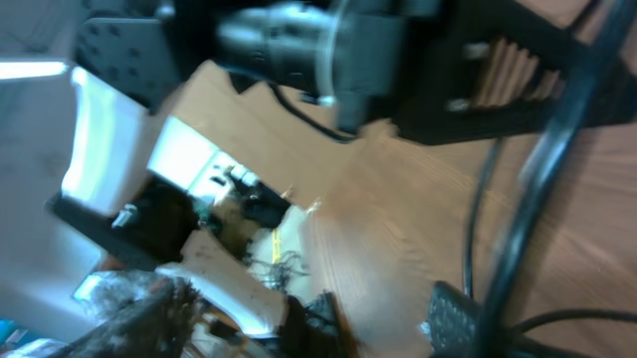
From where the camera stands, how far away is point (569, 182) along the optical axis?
426mm

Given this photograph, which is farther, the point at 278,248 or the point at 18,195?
the point at 18,195

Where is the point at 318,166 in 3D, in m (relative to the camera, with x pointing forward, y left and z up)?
(1.043, -0.010, 0.035)

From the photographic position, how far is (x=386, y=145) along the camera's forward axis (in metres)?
0.922

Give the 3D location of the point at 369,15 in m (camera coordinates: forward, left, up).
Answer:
(0.112, -0.019, 0.057)

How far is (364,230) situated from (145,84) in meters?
0.623

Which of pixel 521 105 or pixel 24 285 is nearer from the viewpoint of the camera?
pixel 521 105

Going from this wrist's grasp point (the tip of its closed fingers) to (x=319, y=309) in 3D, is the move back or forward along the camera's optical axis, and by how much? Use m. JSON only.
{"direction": "back", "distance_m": 0.022}

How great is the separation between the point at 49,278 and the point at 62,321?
0.678 m

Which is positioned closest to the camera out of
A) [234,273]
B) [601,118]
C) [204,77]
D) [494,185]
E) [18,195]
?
[601,118]

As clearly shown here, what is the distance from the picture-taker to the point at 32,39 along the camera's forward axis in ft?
10.299

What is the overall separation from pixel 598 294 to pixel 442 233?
23.5cm

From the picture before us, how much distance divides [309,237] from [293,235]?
2355 millimetres

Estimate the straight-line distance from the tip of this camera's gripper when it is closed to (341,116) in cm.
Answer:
6.7

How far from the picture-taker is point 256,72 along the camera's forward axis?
0.177 m

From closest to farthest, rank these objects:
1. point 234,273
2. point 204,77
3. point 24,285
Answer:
point 234,273
point 204,77
point 24,285

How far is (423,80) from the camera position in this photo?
129 millimetres

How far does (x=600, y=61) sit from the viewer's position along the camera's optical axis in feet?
0.383

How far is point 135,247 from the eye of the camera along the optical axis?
335mm

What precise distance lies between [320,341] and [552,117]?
0.126m

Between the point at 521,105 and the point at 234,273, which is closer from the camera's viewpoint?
the point at 521,105

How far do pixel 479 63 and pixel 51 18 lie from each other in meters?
4.256

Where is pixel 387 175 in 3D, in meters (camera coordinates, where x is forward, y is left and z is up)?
(0.818, -0.181, 0.005)

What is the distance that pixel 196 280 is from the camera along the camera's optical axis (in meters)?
0.399

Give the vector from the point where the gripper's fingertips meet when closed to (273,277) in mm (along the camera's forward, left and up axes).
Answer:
(2917, 398, -903)

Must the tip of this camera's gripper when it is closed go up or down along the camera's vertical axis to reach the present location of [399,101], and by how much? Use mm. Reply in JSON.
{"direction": "up", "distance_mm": 65}

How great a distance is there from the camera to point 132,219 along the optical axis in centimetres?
34.1
